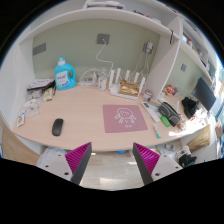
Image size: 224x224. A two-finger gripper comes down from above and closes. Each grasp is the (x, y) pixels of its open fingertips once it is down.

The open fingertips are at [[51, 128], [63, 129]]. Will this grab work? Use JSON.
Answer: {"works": true}

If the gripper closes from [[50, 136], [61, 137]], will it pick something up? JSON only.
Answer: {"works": false, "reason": "slips"}

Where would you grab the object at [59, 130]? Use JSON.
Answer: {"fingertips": [[51, 127], [64, 128]]}

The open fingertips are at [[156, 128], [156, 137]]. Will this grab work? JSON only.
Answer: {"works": false, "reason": "slips"}

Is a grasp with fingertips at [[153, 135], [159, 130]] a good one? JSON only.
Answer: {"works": true}

